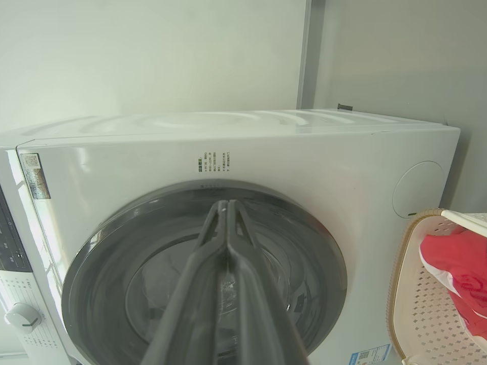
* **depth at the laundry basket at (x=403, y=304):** 46 cm
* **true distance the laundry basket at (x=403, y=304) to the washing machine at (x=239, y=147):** 42 cm
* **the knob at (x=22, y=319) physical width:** 6 cm
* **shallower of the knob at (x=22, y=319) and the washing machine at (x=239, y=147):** The washing machine
